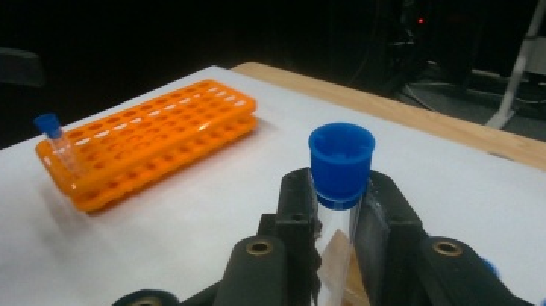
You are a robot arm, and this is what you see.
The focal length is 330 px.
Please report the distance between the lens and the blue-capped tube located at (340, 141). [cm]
7 centimeters
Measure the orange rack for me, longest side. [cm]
24 centimeters
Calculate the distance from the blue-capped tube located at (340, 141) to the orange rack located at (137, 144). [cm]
36 centimeters
